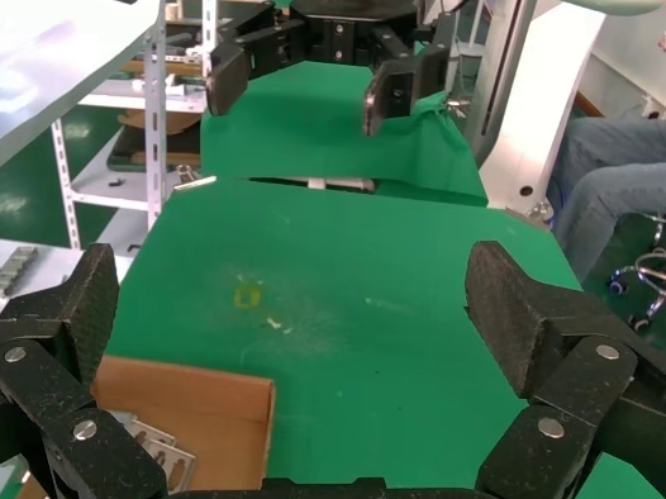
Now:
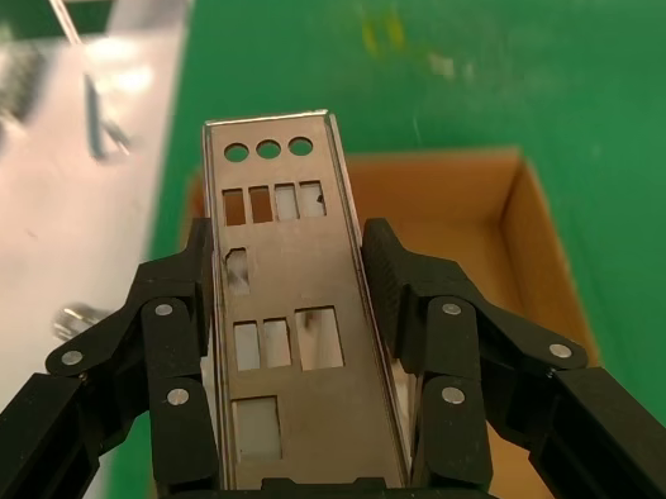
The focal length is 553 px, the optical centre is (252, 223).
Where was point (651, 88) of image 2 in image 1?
[389, 364]
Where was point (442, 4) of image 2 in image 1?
[290, 285]
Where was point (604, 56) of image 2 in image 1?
[371, 339]
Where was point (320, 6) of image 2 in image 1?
[217, 270]
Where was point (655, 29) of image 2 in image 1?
[408, 329]
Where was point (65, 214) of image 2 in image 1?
hidden
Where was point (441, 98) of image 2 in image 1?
[264, 343]
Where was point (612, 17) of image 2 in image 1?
[387, 315]
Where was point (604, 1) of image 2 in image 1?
[387, 305]
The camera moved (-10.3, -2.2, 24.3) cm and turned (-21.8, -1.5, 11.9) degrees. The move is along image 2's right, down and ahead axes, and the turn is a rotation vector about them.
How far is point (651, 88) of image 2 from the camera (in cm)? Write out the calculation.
Same point in image 1: (389, 364)
Lens distortion: small
With the camera's turn undone = (389, 364) rotated by (21.8, 1.5, -11.9) degrees = (407, 119)
Disparity in x = 407 - 651 = -244 px
Pixels from centre = 407 - 252 = 155 px
Depth = (focal length × move right - pixels from centre × move ahead) / disparity = (553 × (-10.3) - 155 × 24.3) / (-244) = (-5695.9 - 3766.5) / (-244) = -9462.4 / (-244) = 38.8 cm
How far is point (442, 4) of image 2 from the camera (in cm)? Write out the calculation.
Same point in image 1: (290, 285)
Lens distortion: small
With the camera's turn undone = (290, 285) rotated by (21.8, 1.5, -11.9) degrees = (296, 61)
Disparity in x = 296 - 442 = -146 px
Pixels from centre = 296 - 252 = 44 px
Depth = (focal length × move right - pixels from centre × move ahead) / disparity = (553 × (-10.3) - 44 × 24.3) / (-146) = (-5695.9 - 1069.2) / (-146) = -6765.1 / (-146) = 46.3 cm
